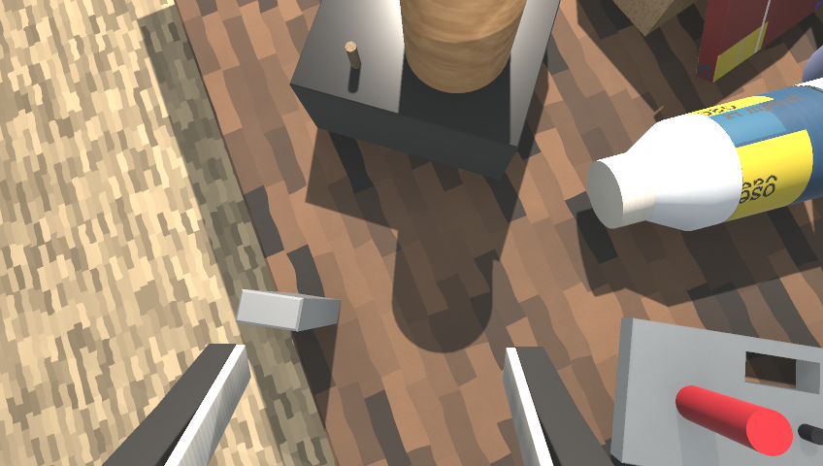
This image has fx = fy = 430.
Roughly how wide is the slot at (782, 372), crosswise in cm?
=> 1.3 centimetres.
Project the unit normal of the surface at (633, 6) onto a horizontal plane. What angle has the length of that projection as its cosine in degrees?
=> 0°.
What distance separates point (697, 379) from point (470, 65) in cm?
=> 16.0 centimetres.
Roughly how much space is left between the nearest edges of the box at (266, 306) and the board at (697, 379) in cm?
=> 13.0 centimetres.
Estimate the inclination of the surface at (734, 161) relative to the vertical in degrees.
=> 80°.
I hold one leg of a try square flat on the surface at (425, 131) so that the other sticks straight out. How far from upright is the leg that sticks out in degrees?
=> 90°.
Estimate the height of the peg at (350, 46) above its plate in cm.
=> 1.2 centimetres.
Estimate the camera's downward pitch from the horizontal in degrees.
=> 80°.
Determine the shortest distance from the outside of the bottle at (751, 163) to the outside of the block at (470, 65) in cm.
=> 3.4 centimetres.
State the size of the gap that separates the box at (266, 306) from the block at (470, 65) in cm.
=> 7.9 centimetres.
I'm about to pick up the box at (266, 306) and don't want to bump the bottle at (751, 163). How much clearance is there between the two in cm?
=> 12.4 centimetres.
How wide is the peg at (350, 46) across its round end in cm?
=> 0.4 centimetres.
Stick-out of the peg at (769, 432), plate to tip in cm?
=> 4.1 centimetres.
